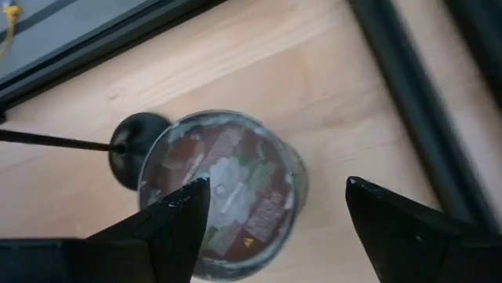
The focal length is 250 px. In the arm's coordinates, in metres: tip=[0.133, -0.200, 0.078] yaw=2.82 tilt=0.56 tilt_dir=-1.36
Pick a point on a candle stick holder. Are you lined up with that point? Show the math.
Candle stick holder: at (132, 149)
Going straight down, the gripper lands at: (283, 184)
Error right in the image: about -0.136 m
Error up in the image: about 0.022 m
Image right, in the arm's axes = (cos(yaw), sin(yaw)) = (cos(2.82), sin(2.82)) = (-0.949, 0.316)
Image up, in the arm's axes = (-sin(yaw), cos(yaw)) = (-0.316, -0.949)
Move = error right * image right + error up * image up = -0.136 * (-0.949, 0.316) + 0.022 * (-0.316, -0.949) = (0.122, -0.064) m
New position = tip + move = (0.133, -0.200) + (0.122, -0.064) = (0.255, -0.264) m
Length of the move = sqrt(0.122^2 + (-0.064)^2) = 0.138 m
Lined up (within 0.02 m)? 0.138 >= 0.02, so no
